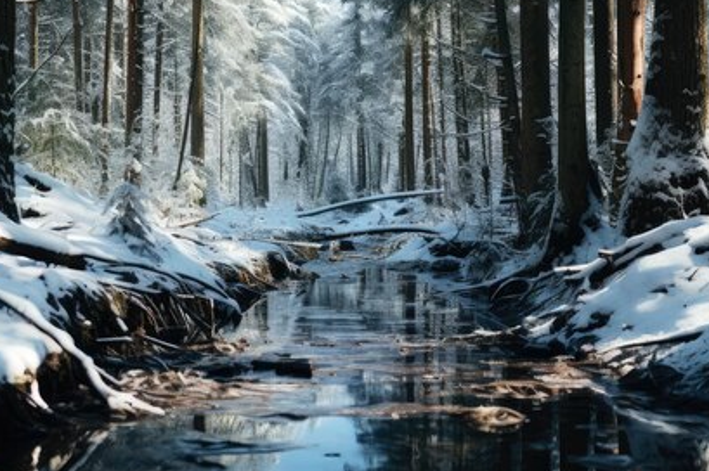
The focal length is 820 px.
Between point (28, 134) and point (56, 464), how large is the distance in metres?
13.2

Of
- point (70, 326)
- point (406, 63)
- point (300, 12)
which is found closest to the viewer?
point (70, 326)

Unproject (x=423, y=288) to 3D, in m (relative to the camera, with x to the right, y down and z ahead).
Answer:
(1.25, 0.95, 14.79)

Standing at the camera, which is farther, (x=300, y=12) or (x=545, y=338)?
(x=300, y=12)

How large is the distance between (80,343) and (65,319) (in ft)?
1.12

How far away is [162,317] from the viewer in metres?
7.88

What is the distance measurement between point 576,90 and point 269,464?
8207 millimetres

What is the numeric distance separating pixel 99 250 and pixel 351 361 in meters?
2.65

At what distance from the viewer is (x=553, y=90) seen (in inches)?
1167

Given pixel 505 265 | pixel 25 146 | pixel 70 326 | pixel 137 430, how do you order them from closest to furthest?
pixel 137 430
pixel 70 326
pixel 505 265
pixel 25 146

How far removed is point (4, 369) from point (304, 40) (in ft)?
161

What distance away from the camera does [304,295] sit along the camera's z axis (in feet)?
44.2

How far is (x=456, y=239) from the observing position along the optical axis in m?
17.1

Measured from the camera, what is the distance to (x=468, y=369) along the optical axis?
6.80 m

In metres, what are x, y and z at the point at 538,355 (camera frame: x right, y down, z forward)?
(1.69, 1.10, 7.56)

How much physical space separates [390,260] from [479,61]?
5799 millimetres

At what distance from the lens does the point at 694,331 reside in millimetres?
6174

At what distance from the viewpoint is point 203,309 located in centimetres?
876

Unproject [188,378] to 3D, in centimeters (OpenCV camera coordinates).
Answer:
(-124, 107, 615)

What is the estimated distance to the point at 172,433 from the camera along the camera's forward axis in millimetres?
4596

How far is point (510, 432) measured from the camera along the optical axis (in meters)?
4.68

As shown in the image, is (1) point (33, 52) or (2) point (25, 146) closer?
(2) point (25, 146)

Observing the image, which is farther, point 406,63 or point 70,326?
point 406,63
